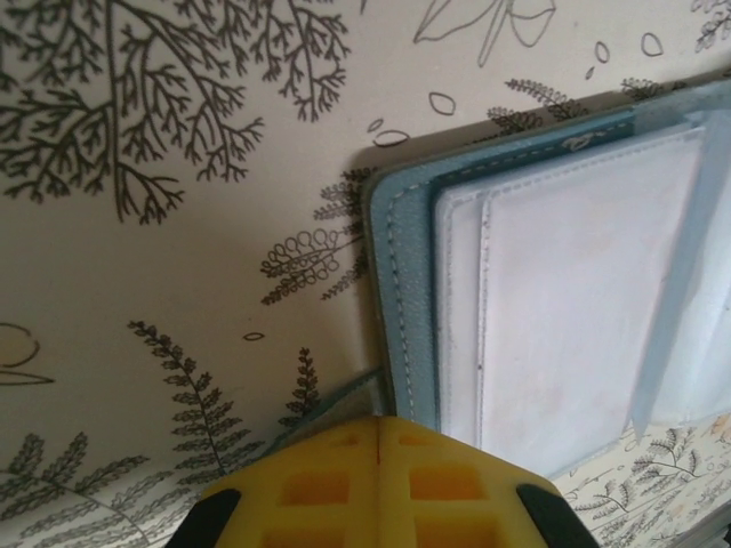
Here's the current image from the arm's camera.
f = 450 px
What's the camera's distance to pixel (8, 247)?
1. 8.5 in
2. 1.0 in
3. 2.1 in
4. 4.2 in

3

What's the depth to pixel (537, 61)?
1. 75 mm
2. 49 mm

1

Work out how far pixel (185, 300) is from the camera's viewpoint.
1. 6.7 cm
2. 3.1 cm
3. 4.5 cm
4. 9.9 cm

1

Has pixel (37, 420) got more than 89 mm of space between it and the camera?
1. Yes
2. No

2

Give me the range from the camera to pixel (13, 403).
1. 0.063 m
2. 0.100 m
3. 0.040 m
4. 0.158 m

1

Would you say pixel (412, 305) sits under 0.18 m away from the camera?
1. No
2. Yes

2

